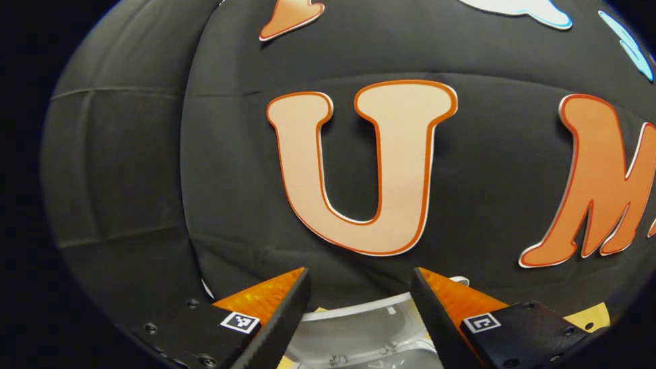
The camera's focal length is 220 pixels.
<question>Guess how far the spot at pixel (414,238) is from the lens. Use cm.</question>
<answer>29.6 cm</answer>
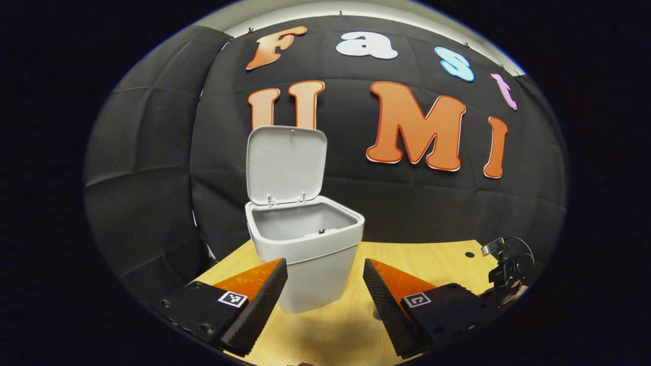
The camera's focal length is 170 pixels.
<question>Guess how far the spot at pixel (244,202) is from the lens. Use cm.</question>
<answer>68.3 cm</answer>
